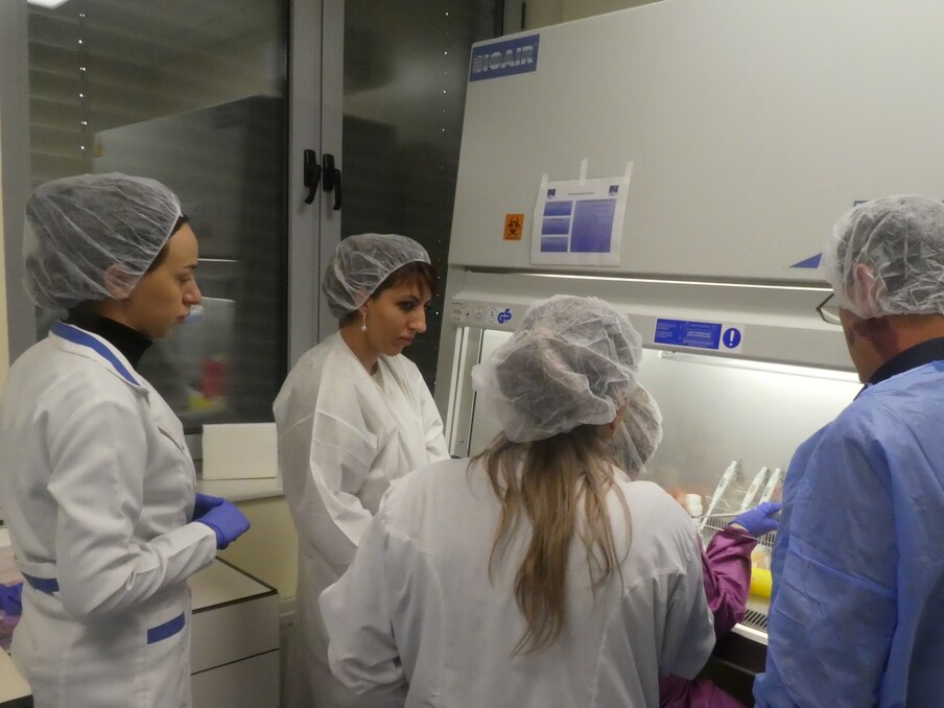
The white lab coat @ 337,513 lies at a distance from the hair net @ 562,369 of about 0.87 meters.
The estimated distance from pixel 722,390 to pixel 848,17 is 0.92 meters.
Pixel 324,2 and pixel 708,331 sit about 1.64 meters from each other.
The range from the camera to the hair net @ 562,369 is 1.60 meters.
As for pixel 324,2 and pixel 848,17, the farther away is pixel 324,2.
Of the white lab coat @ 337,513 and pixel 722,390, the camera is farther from pixel 722,390.
